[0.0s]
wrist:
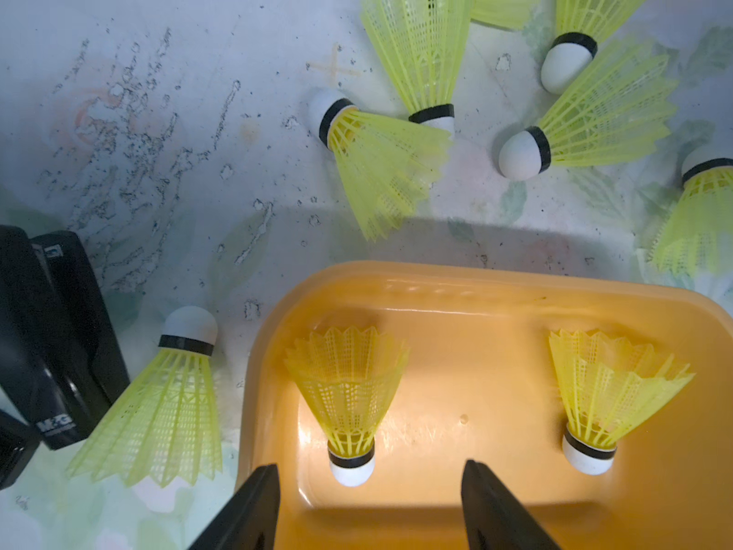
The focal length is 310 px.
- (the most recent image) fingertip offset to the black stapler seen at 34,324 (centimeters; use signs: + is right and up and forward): -15.4, 1.3, 5.7
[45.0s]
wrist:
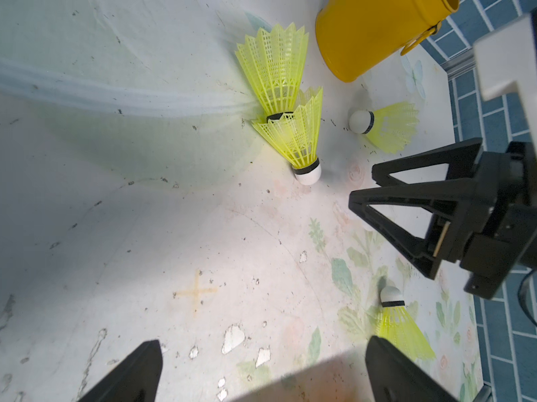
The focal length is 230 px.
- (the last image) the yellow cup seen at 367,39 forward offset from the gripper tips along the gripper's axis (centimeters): 24.0
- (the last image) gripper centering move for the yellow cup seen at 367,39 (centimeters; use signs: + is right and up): 11.5, 13.8
